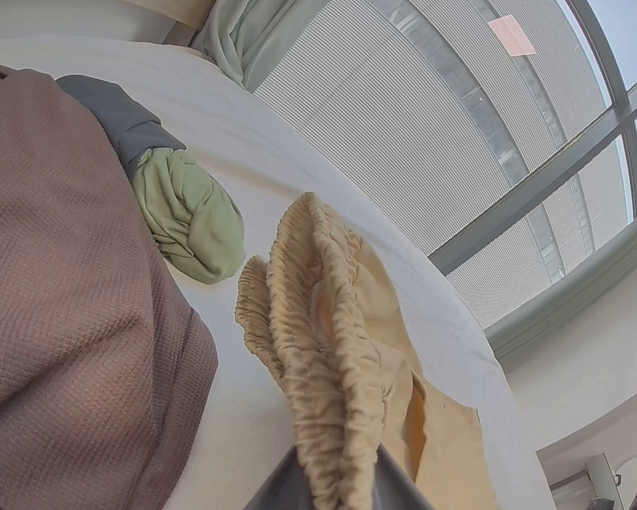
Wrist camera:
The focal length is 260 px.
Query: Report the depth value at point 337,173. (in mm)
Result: About 909 millimetres
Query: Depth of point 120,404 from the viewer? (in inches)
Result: About 3.3 inches
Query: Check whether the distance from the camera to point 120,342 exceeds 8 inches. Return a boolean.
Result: False
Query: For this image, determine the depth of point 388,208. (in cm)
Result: About 131.5 centimetres
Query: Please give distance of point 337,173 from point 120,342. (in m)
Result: About 0.891 metres
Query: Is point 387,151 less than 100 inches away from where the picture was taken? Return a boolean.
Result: True
